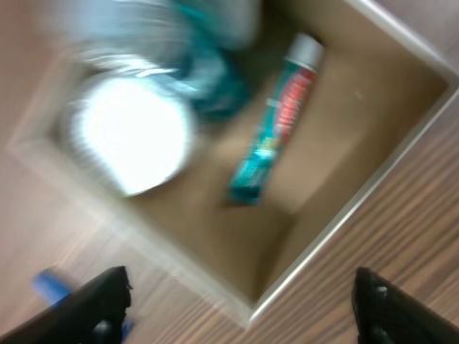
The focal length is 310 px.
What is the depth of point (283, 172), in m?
0.271
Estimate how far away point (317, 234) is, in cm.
18.1
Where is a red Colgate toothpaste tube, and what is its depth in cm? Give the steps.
Pixel: (285, 101)
Endpoints: (240, 203), (313, 39)
Size in pixels = sqrt((313 - 240)^2 + (203 - 39)^2) = 180 px
Actual size: about 15.0 cm
Depth = focal length * actual size / size in pixels = 310 * 15.0 / 180 = 25.8 cm
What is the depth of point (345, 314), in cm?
28.6
